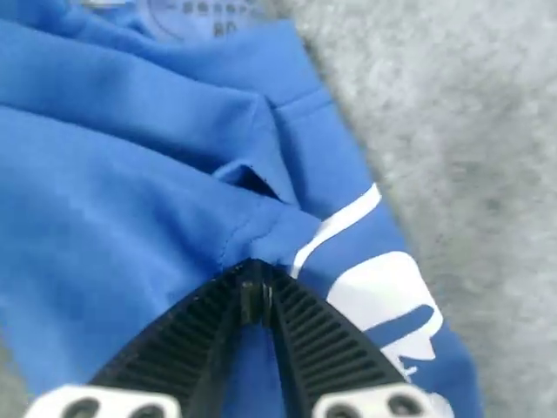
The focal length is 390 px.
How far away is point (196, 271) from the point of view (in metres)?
0.120

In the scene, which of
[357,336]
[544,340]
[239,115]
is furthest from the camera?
[544,340]

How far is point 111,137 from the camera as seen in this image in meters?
0.112

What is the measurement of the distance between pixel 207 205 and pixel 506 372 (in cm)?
12.3

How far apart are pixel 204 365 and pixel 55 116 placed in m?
0.083

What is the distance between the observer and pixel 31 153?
0.111 m

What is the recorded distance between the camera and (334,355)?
89 millimetres

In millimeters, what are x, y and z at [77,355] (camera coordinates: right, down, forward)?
(-63, 44, 119)

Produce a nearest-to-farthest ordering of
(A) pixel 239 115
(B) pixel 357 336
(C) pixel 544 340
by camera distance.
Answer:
(B) pixel 357 336
(A) pixel 239 115
(C) pixel 544 340

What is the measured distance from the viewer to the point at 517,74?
0.131m

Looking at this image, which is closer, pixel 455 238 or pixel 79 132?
pixel 79 132

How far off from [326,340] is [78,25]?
0.108 m

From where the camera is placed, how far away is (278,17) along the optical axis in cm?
12.0

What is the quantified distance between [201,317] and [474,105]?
108 millimetres

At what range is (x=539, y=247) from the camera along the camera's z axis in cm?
13.9

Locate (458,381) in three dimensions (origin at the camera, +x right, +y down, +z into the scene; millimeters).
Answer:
(53, 54, 123)

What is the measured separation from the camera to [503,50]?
0.425 ft

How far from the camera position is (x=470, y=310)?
0.453ft

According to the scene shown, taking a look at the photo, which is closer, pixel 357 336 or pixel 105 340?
pixel 357 336

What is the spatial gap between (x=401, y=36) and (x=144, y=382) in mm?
120

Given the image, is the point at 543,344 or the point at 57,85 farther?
the point at 543,344

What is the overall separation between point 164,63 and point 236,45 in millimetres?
21

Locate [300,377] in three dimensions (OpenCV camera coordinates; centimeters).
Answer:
(0.3, 3.5, 8.3)
